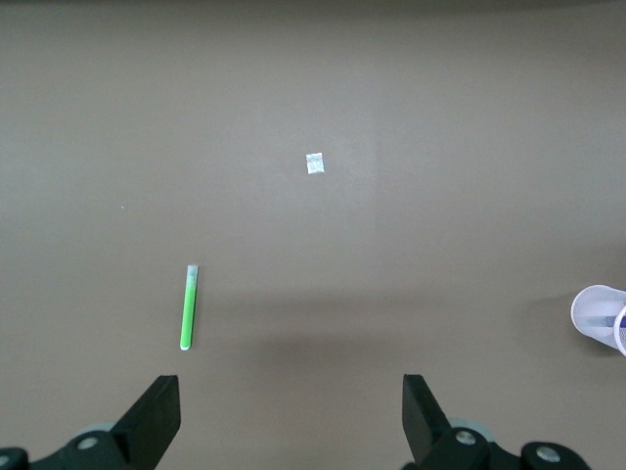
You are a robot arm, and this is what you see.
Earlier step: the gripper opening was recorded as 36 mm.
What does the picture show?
A robot gripper's two black fingers reach over a plain surface with a green pen-like object, a small pale square and a white cup-like container on it.
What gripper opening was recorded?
The recorded gripper opening was 36 mm.
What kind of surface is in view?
It is a plain, smooth, grey-brown surface with a slight sheen.
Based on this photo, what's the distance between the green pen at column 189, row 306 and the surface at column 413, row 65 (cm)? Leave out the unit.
49.9
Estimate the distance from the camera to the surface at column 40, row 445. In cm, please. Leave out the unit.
60.8
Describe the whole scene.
A mostly bare grey-brown surface holds a slim green pen-like object on the left and a small whitish square near the upper middle. A white cup-like container with something bluish-purple showing in it is cut off by the right edge. Two black gripper fingers come in from the bottom corners.
